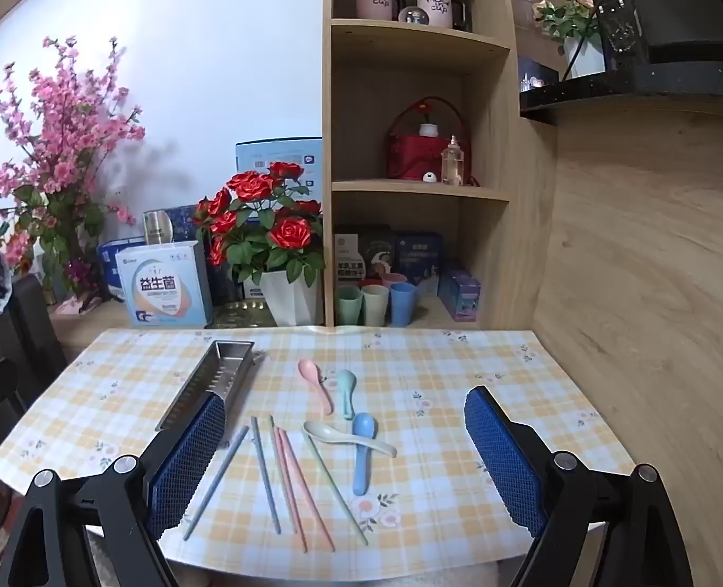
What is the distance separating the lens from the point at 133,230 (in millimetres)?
1018

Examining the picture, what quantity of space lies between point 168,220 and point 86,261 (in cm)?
47.8

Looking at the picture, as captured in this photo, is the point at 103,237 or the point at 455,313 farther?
the point at 103,237

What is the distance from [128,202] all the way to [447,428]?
126.4 centimetres

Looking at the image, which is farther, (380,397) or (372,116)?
(372,116)

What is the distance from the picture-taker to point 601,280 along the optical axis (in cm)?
53.8

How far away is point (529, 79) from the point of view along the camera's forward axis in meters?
0.579

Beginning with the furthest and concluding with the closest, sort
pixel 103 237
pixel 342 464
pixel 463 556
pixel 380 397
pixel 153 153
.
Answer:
pixel 103 237, pixel 153 153, pixel 380 397, pixel 342 464, pixel 463 556

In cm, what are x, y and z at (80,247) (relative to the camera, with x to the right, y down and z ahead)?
(-108.8, -19.8, 92.2)

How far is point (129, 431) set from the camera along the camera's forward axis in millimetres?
434

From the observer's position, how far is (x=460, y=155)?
0.735 m

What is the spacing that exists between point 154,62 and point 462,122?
3.563ft

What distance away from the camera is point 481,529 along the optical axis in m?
0.316

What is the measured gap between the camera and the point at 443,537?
311 mm

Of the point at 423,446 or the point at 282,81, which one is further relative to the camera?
the point at 282,81

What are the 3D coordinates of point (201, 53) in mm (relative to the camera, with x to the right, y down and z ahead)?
(-525, -832, 797)

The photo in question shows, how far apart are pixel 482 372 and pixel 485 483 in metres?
0.294

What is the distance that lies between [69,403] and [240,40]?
3.786 ft

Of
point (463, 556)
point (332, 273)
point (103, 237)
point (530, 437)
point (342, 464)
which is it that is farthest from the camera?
point (103, 237)

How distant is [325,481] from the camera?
0.399 m

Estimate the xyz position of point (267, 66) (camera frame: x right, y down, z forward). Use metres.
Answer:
(-0.289, -0.745, 0.847)

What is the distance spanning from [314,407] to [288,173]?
49.4cm

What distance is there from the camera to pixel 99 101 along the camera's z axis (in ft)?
2.528
